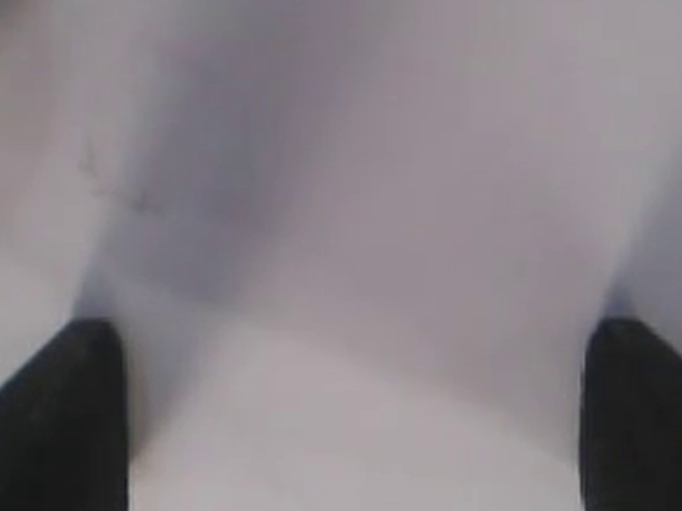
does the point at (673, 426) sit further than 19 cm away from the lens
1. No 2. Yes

1

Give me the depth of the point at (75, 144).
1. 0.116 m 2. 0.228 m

1

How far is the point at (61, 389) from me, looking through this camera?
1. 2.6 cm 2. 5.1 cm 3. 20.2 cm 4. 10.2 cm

4

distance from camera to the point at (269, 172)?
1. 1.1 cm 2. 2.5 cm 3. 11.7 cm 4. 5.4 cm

3

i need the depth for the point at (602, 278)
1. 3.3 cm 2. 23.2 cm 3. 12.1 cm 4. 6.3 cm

3

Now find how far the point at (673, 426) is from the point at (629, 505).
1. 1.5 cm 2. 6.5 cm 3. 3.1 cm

1

